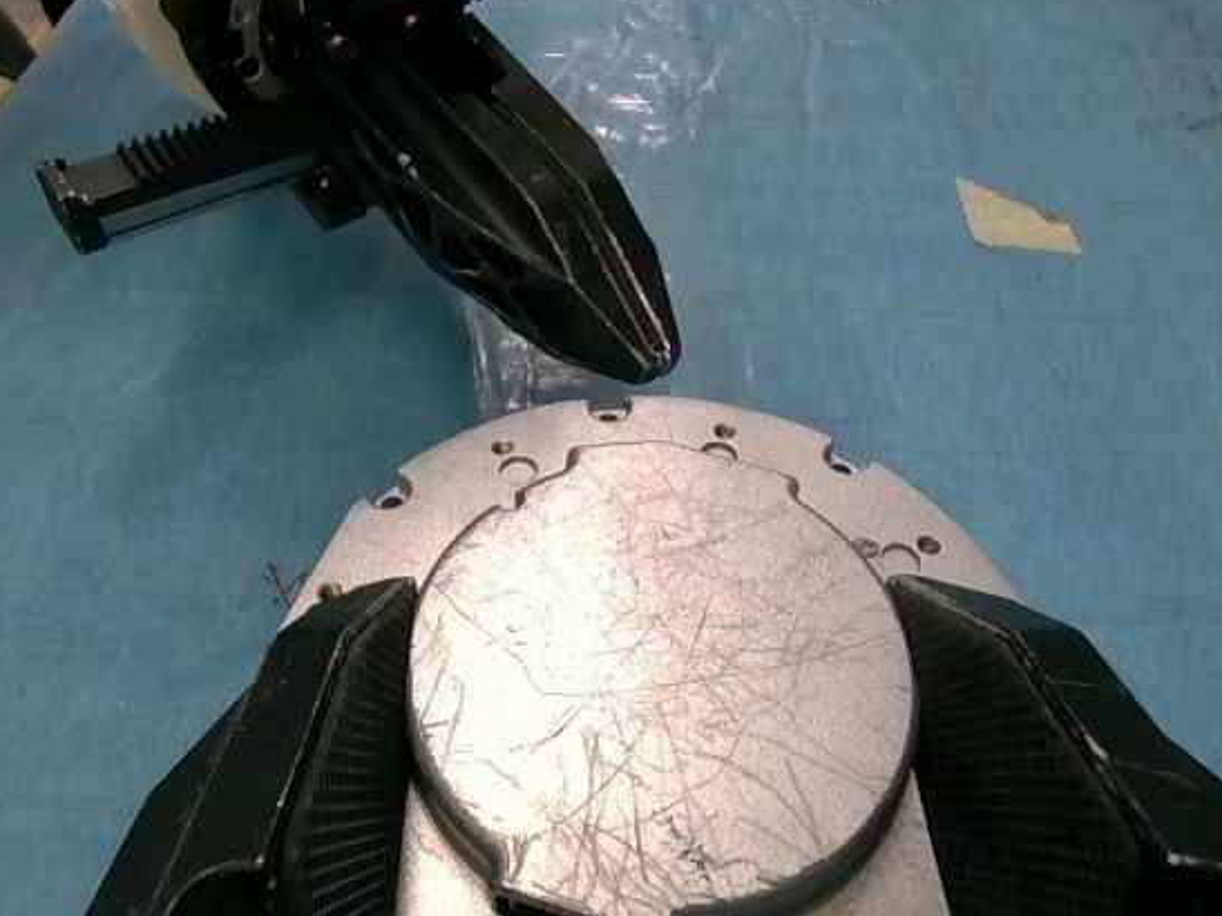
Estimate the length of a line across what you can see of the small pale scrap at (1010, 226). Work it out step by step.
True size ≈ 2.8 cm
Edge pixels: (964, 207), (1074, 254)
Size in the image = √((1074 - 964)² + (254 - 207)²) = 120 px
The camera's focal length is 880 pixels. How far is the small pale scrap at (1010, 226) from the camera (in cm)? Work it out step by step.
Distance = focal length · true size / size in the image = 880 · 2.8 / 120 = 20.5 cm
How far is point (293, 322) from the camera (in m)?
0.195
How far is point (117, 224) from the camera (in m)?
0.139
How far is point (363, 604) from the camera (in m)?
0.091
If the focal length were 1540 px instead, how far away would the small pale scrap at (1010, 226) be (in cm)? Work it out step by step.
Distance = focal length · true size / size in the image = 1540 · 2.8 / 120 = 35.9 cm
